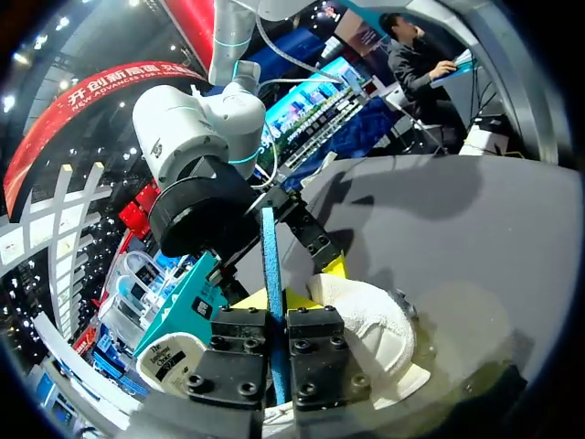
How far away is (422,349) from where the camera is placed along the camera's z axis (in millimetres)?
103

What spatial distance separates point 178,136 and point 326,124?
231.6cm

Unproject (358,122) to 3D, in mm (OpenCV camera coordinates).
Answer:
(903, -1199, 2066)

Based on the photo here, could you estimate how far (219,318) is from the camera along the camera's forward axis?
75mm

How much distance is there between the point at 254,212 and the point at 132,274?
563.7cm

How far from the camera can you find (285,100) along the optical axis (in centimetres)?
201.4

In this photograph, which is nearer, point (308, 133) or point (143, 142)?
point (143, 142)

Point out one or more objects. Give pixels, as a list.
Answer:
- insole (271,275)

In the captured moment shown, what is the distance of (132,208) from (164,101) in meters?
7.151

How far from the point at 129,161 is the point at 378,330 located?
6748mm

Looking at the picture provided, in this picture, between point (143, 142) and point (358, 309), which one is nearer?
point (358, 309)

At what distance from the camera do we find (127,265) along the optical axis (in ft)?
12.441

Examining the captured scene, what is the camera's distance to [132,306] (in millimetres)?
3546

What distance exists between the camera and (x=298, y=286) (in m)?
0.339

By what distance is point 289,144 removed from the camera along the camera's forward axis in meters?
2.201

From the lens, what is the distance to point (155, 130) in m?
0.173

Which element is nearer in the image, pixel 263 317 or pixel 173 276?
pixel 263 317

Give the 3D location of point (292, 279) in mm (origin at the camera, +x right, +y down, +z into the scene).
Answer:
(12, 121, 376)
